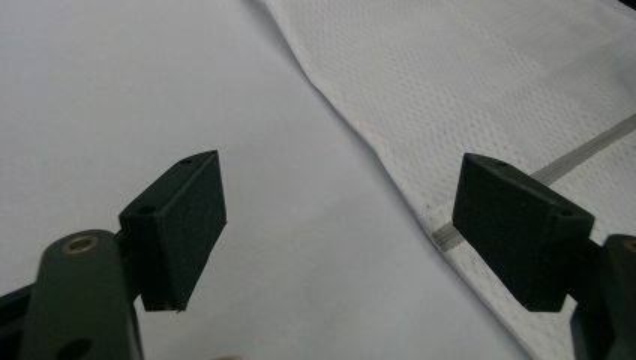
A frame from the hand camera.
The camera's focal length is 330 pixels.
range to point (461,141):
22.8 centimeters.
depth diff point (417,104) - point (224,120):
3.4 centimeters.
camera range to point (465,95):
25.7 centimeters.
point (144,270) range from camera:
7.4 centimeters.
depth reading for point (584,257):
7.2 centimeters.
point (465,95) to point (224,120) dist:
18.6 centimeters.
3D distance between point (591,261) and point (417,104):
18.9 centimeters.
